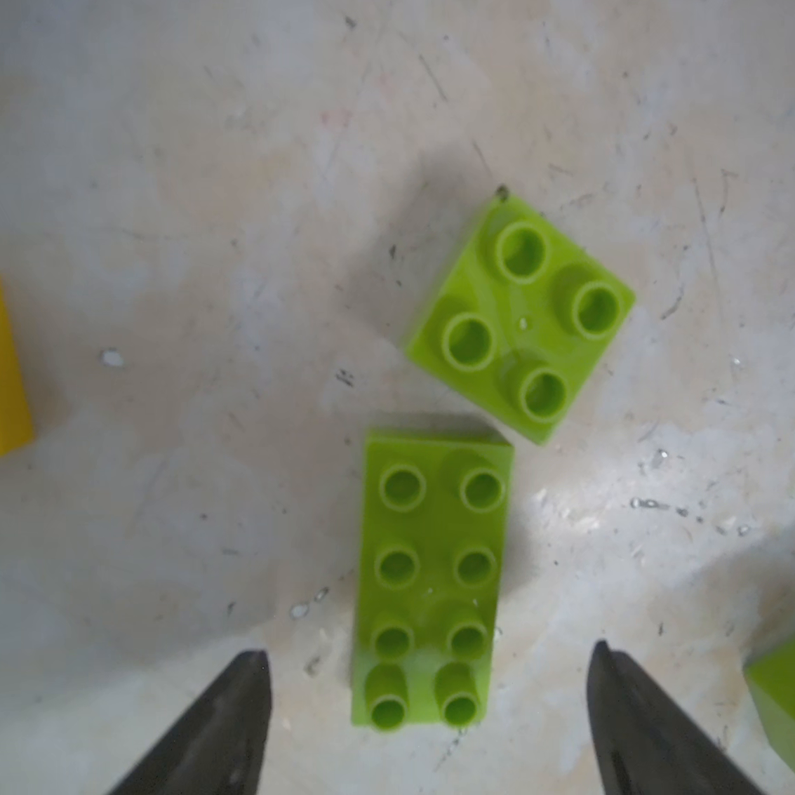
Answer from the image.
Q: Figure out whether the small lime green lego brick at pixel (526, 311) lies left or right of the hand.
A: right
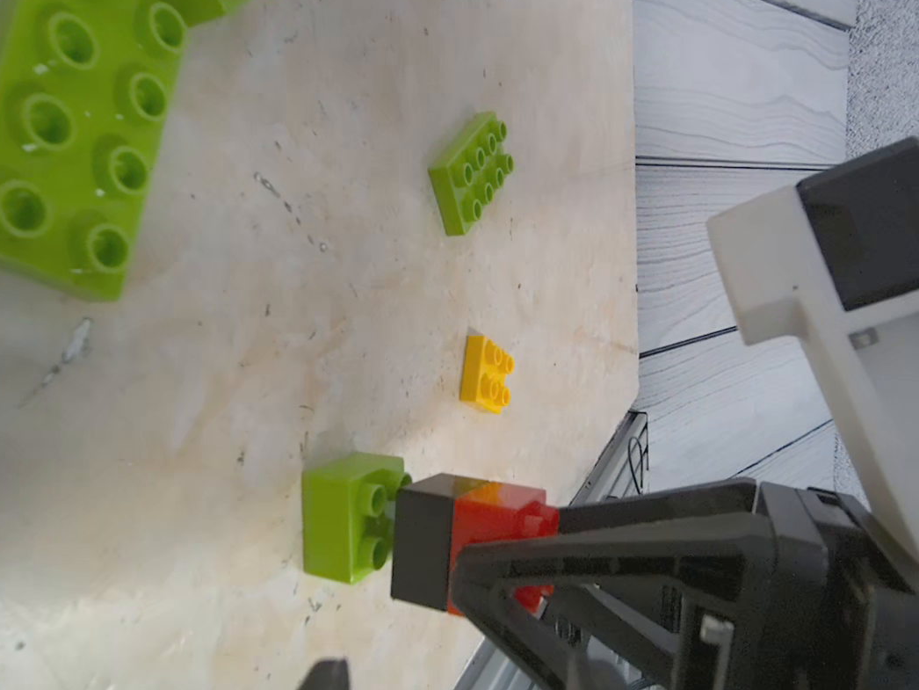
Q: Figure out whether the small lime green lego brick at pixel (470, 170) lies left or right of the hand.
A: right
